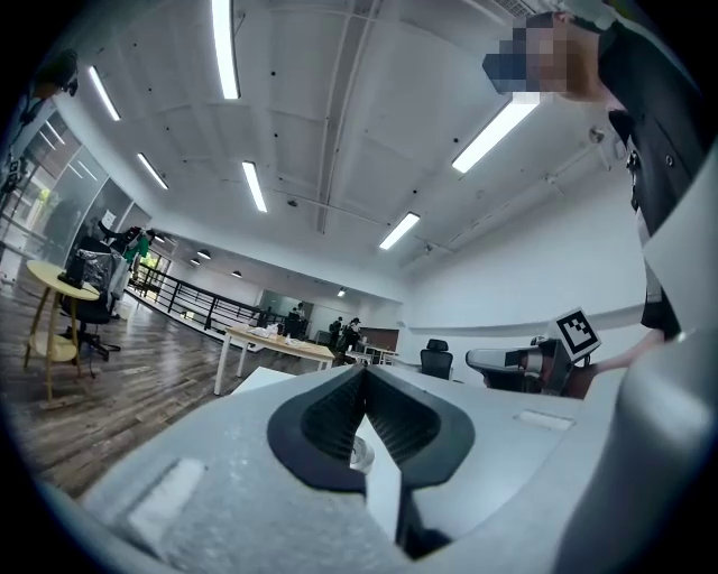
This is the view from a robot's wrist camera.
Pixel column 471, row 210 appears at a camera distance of 2.46 meters.
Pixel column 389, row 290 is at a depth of 4.61 meters.
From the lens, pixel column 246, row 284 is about 4.67 meters away.
